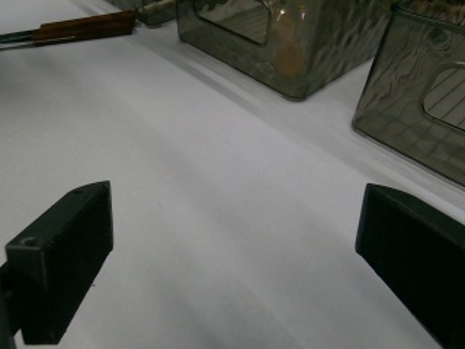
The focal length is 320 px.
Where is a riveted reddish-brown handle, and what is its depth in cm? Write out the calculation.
Location: (112, 25)
Opposite edges: (33, 35), (134, 21)
Span in pixels = sqrt((134 - 33)**2 + (35 - 21)**2) = 102 px
True span ~ 10.0 cm
Depth = focal length * true span / span in pixels = 320 * 10.0 / 102 = 31.4 cm
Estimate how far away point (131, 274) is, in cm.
14.8
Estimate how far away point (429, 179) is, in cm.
18.1
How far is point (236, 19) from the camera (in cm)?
23.6
